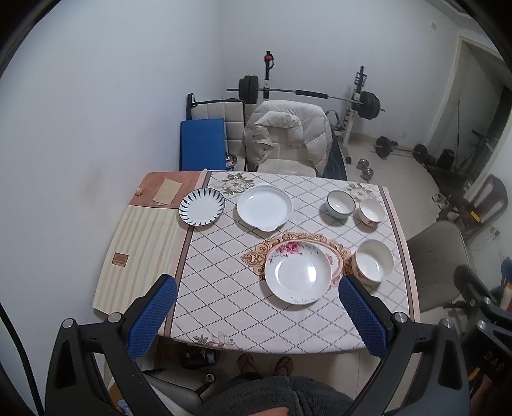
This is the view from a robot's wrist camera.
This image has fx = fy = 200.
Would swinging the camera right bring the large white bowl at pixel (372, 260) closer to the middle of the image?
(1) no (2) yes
2
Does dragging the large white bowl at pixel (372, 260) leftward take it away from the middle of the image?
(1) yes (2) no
2
